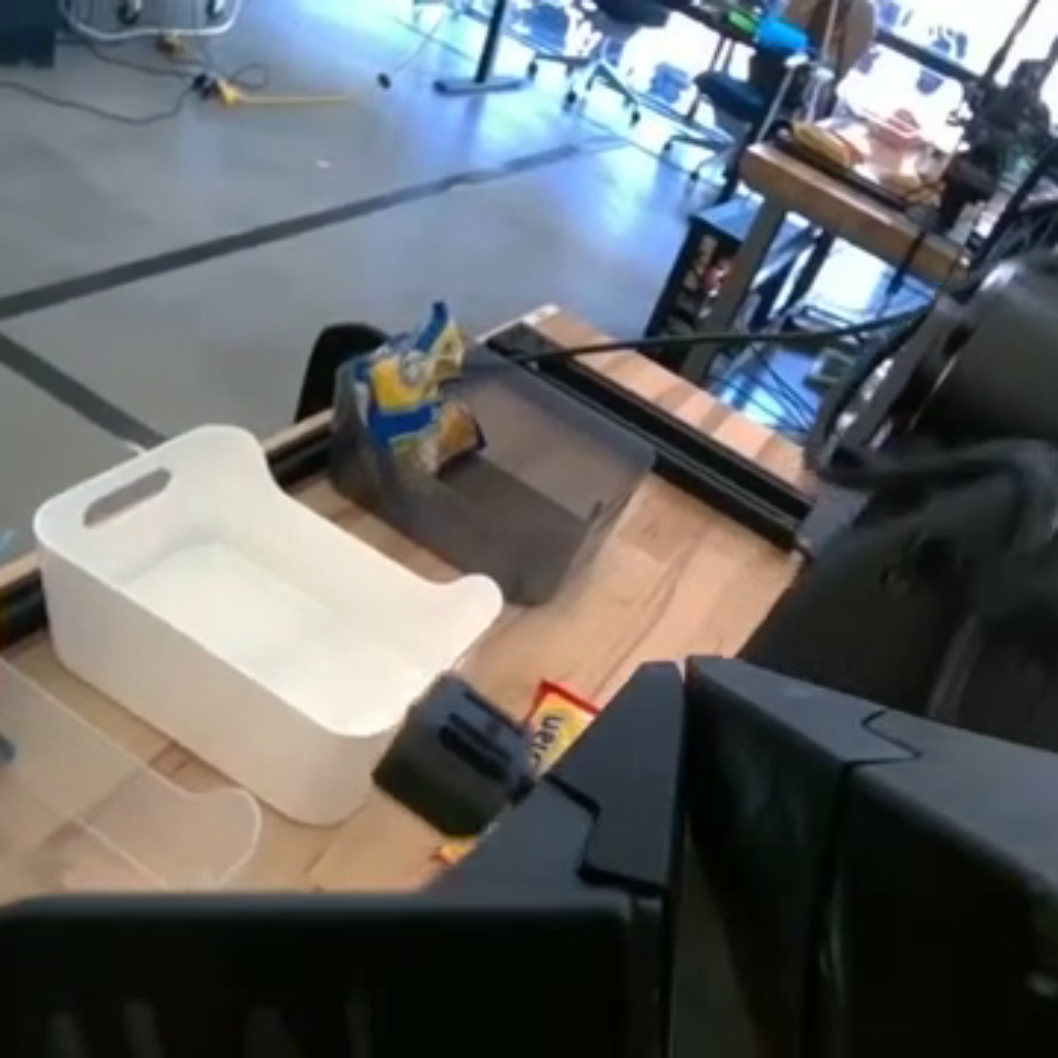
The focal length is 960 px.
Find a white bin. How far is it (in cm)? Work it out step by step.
Pixel: (251, 630)
Edge pixels: (155, 727), (304, 509)
Apparent size = sqrt((304 - 155)^2 + (727 - 509)^2) = 264 px
True size: about 14.2 cm
Distance from the camera = focal length * true size / apparent size = 960 * 14.2 / 264 = 51.6 cm
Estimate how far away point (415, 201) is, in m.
3.23
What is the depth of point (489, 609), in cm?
49.8
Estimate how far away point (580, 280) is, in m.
3.23
